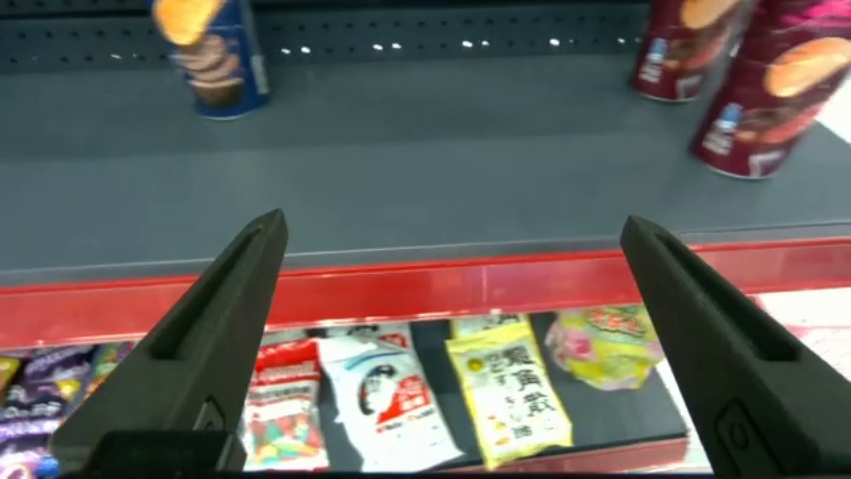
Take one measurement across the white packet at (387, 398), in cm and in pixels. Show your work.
Actual span ≈ 12.4 cm
Edges: (341, 421), (426, 380)
Span in pixels = sqrt((426 - 341)^2 + (421 - 380)^2) = 94 px
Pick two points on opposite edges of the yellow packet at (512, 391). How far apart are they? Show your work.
Actual span ≈ 12.0 cm
Edges: (468, 406), (548, 380)
Span in pixels = sqrt((548 - 468)^2 + (406 - 380)^2) = 84 px
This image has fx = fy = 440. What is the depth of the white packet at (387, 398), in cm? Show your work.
Depth = focal length * actual span / span in pixels = 440 * 12.4 / 94 = 58.0 cm
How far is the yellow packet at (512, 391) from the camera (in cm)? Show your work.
Depth = focal length * actual span / span in pixels = 440 * 12.0 / 84 = 62.9 cm
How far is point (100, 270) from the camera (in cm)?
25.8
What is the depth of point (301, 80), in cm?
43.8
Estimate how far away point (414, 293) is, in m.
0.264
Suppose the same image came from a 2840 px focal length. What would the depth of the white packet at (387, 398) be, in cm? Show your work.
Depth = focal length * actual span / span in pixels = 2840 * 12.4 / 94 = 374.6 cm
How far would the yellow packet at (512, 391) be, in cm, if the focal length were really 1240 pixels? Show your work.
Depth = focal length * actual span / span in pixels = 1240 * 12.0 / 84 = 177.1 cm
